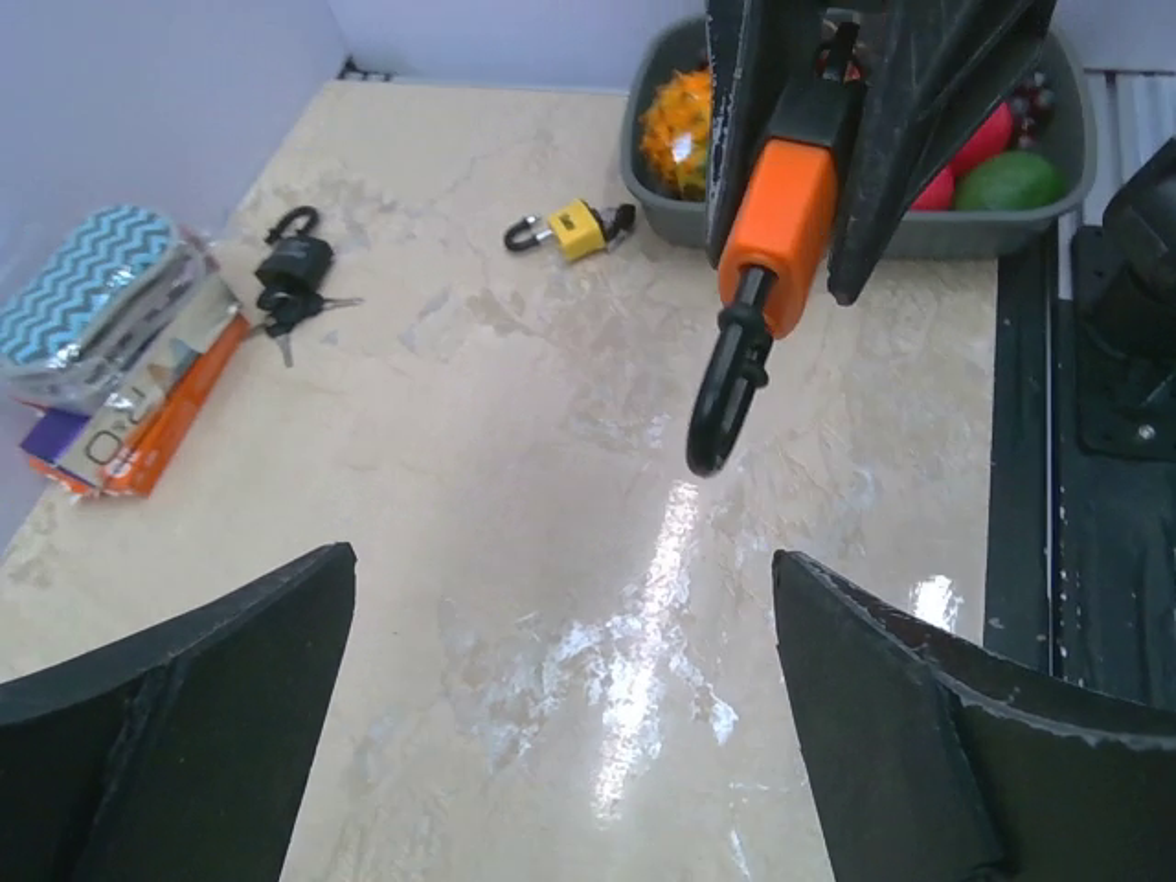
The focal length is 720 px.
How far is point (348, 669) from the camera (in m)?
0.47
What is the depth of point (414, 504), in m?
0.52
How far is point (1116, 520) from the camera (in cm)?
44.2
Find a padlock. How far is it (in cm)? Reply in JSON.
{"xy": [581, 230], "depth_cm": 59.2}
